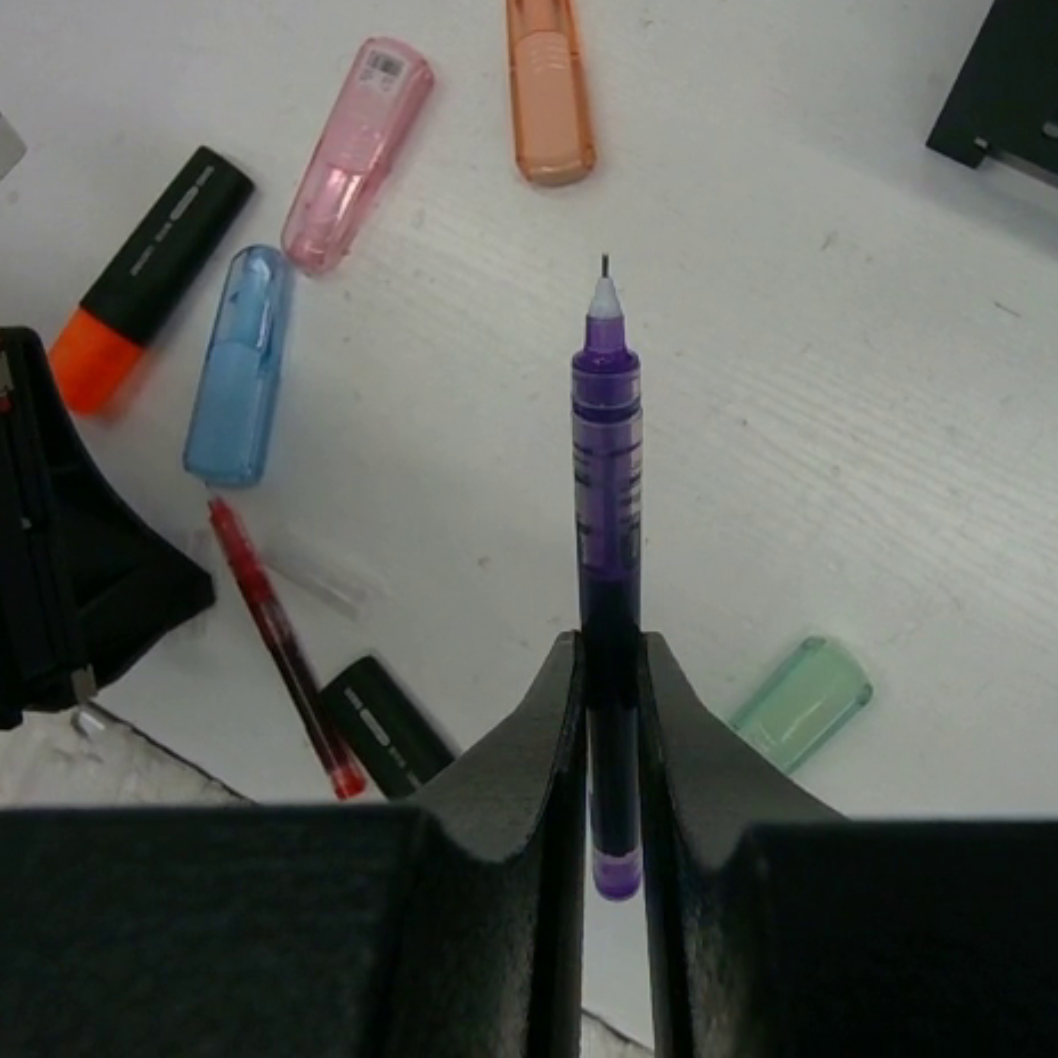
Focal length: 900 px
Ranking the purple pen @ x=603, y=368 and the blue pen @ x=229, y=436 by distance from the camera, which comes out farther?
A) the purple pen
B) the blue pen
B

How long is the blue pen @ x=229, y=436?
A) 9 cm
B) 17 cm
C) 25 cm
D) 12 cm
A

Let me know whether the blue pen @ x=229, y=436 exceeds 5 cm in width.
A) Yes
B) No
B

